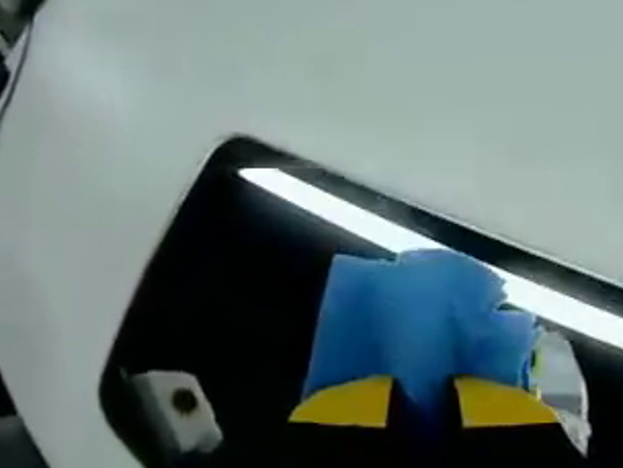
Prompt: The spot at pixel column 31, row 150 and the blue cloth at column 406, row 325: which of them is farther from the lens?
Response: The spot at pixel column 31, row 150.

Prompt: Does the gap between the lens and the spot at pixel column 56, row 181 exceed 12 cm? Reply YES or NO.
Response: YES.

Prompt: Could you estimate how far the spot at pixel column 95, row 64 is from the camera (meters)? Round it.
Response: Roughly 0.32 m.

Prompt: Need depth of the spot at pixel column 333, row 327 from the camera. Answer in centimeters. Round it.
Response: Roughly 13 cm.

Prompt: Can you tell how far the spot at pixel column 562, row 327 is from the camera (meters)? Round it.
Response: Roughly 0.12 m.

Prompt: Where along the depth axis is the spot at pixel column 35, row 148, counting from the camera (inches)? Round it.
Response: Roughly 13 in.

